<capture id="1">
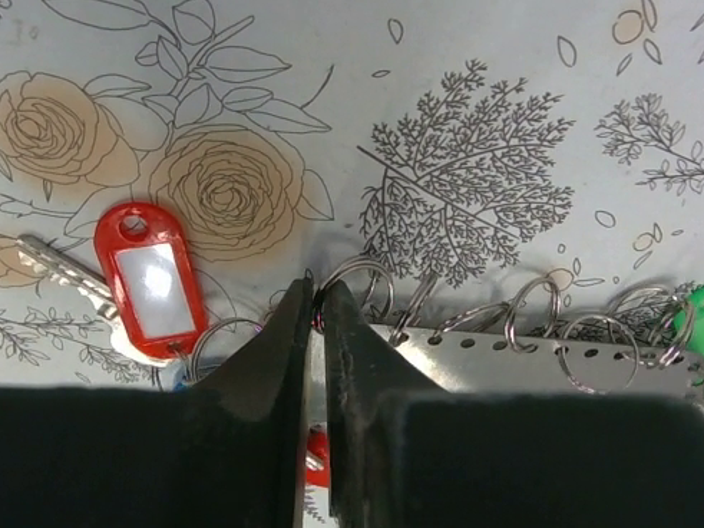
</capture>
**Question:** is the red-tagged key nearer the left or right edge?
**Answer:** Left

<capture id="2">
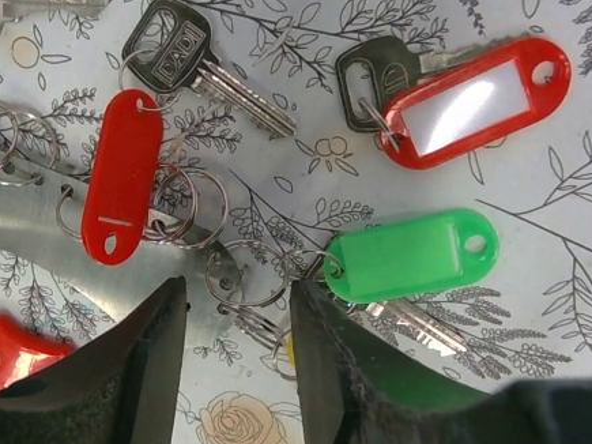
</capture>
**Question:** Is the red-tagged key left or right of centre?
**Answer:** Left

